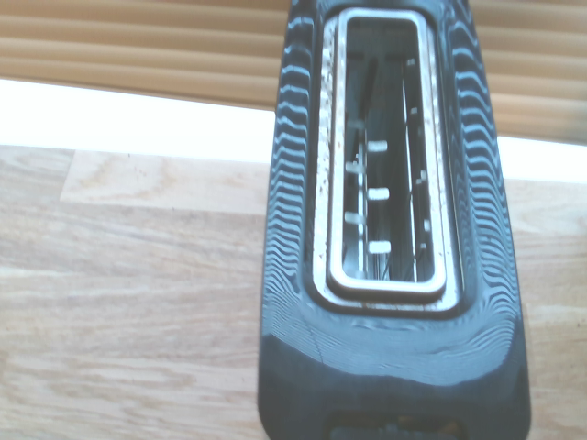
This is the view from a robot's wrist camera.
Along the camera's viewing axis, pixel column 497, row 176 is 0.20 meters out.
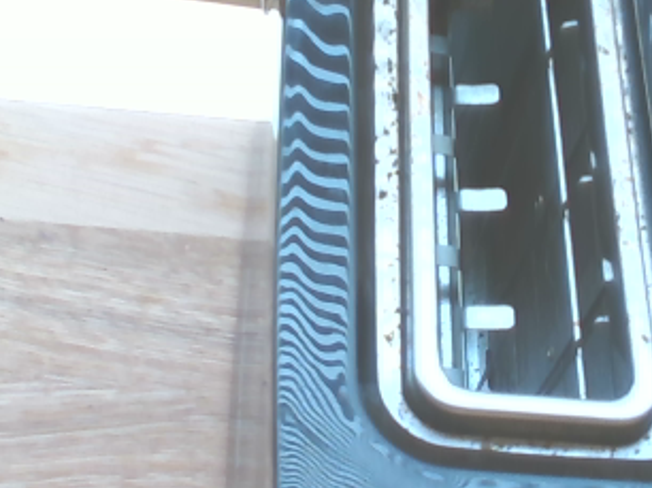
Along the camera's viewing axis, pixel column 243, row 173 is 0.39 meters out.
